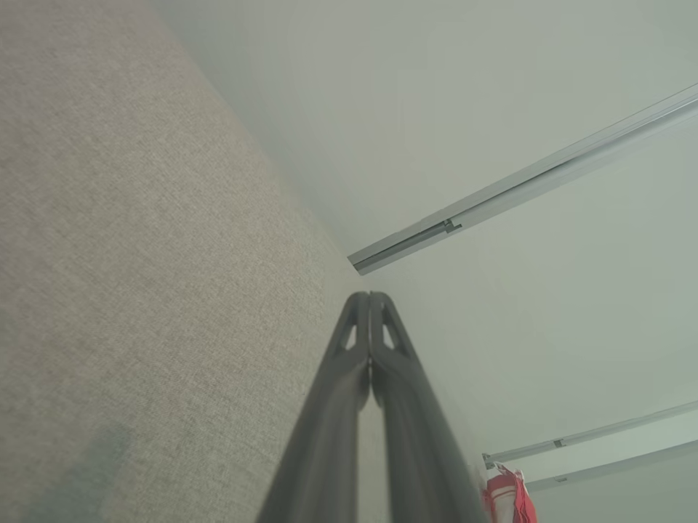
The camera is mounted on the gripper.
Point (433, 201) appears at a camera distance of 713 millimetres.
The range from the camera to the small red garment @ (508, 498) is 479 millimetres.
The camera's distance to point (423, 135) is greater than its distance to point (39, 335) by 504 millimetres.
